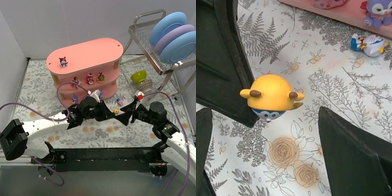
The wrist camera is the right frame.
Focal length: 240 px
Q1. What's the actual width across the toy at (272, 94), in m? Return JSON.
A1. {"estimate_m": 0.028}

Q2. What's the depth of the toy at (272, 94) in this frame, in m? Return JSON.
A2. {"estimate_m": 0.139}

